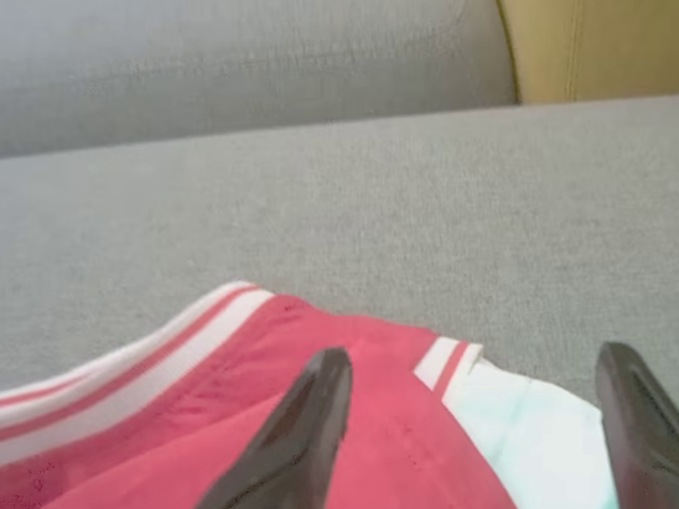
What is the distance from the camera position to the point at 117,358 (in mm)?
207

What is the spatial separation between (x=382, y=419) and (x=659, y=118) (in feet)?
0.738

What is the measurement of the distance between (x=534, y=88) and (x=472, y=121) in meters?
0.190

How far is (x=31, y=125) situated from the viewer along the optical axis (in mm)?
507

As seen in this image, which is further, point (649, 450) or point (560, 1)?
point (560, 1)

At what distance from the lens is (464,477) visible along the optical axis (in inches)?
5.85

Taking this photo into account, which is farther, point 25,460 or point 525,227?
point 525,227

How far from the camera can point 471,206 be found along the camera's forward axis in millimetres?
254

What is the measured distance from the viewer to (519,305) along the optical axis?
0.680 feet

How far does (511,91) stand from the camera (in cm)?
49.9

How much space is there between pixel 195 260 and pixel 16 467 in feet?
0.336

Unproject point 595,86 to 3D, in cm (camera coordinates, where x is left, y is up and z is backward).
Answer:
(-17.6, 11.8, -41.2)

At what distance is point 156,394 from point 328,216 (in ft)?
0.347

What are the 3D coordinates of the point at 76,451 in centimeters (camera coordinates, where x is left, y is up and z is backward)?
(7.2, -5.5, -18.2)

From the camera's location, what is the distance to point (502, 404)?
164mm

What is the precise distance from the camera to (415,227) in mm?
249

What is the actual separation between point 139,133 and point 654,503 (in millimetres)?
480

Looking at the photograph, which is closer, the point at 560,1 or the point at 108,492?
the point at 108,492

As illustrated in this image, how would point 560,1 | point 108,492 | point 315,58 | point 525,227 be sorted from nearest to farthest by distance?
1. point 108,492
2. point 525,227
3. point 560,1
4. point 315,58

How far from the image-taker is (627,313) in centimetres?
19.6

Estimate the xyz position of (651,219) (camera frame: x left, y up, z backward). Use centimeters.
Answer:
(-12.4, 1.5, -22.9)

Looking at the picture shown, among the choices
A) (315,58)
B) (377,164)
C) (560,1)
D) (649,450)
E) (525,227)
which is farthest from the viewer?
(315,58)

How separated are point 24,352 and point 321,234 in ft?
0.370
